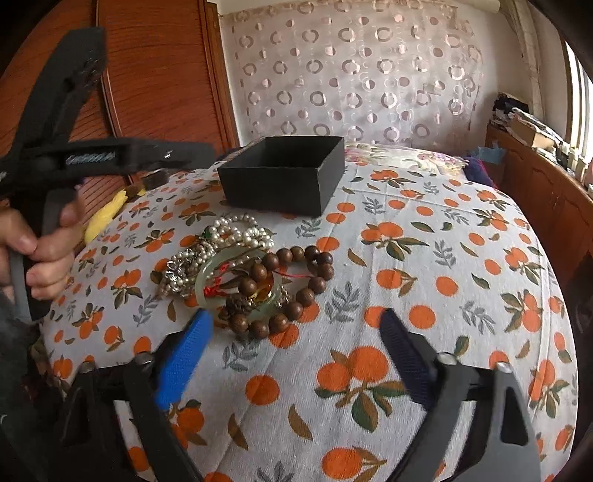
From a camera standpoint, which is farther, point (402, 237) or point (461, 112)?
point (461, 112)

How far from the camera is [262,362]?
0.134 metres

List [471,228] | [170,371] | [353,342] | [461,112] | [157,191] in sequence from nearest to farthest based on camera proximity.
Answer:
[170,371] < [353,342] < [471,228] < [157,191] < [461,112]

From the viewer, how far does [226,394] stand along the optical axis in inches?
4.66

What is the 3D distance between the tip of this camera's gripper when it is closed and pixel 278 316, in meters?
0.023

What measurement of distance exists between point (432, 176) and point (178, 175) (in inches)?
19.41

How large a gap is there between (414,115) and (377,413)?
84.18 inches

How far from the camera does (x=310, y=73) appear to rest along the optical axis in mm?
1577

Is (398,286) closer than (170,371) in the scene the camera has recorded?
No

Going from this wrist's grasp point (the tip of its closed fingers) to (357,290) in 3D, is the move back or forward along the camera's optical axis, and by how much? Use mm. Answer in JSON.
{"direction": "forward", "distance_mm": 38}

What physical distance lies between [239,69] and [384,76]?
4.458 ft

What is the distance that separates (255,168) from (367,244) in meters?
0.137

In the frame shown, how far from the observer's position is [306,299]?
159 millimetres

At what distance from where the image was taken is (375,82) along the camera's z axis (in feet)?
4.775

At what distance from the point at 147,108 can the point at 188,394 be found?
3.574ft

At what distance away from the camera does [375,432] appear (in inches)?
3.57

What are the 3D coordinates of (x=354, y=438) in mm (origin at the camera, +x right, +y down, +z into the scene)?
(33, 104, 90)

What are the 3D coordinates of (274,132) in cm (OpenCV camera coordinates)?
(-20.9, -117.4, 207.3)

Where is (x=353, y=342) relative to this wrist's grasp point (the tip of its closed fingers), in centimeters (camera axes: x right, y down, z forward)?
(3.6, 2.3, 0.8)

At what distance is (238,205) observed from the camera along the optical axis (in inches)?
10.84

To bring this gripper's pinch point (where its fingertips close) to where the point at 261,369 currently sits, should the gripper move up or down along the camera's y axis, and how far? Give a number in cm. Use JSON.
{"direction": "down", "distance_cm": 4.0}

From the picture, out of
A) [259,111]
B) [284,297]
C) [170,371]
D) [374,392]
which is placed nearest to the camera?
[170,371]

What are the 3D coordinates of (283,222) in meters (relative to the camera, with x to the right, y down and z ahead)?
(-0.013, -0.030, 0.245)

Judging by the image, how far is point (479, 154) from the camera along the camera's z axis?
1.147 meters

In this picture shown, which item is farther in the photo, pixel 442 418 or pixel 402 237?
pixel 402 237

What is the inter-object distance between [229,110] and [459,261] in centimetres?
240.4

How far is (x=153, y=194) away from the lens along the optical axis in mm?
379
